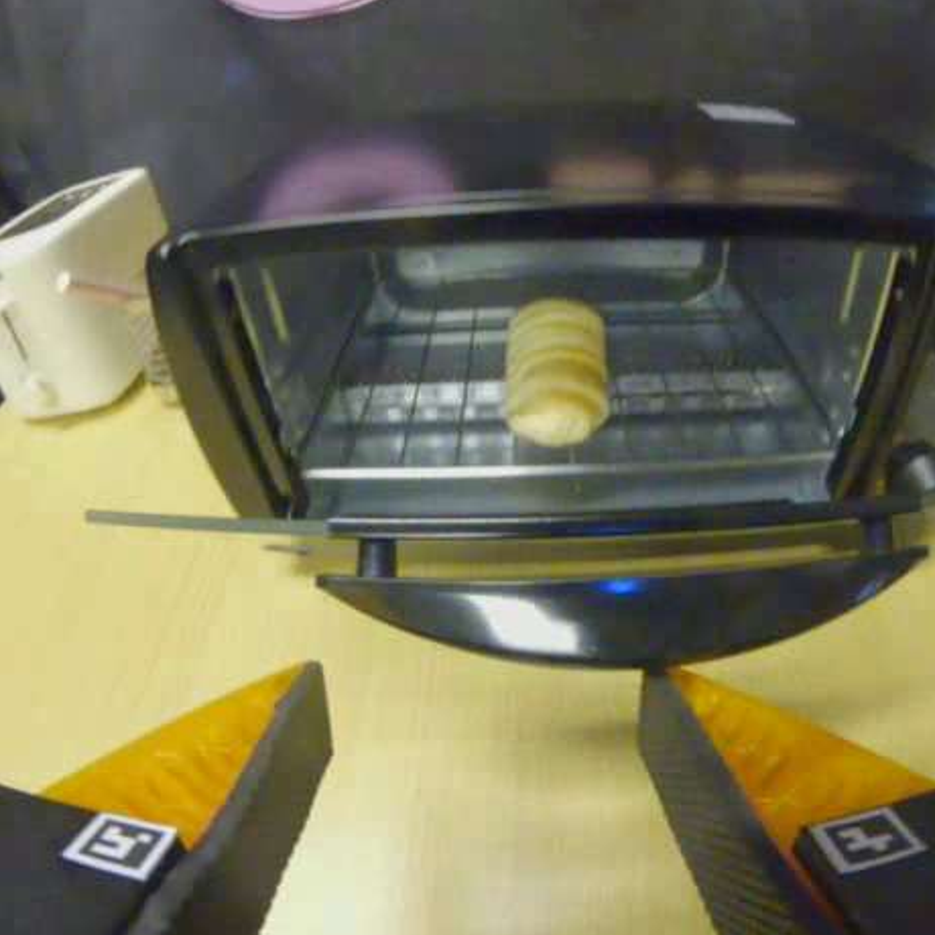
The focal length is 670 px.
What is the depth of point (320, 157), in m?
0.275
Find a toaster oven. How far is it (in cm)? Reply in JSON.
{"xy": [625, 228], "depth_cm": 19.1}
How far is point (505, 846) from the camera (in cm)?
20.3
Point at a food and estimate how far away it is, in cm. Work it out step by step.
Position in the image: (553, 340)
Edge pixels: (507, 372), (606, 372)
Span in the image = 606 - 507 = 99 px
Actual span ~ 4.2 cm
Depth = focal length * actual span / span in the image = 670 * 4.2 / 99 = 28.4 cm
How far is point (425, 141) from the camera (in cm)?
27.8
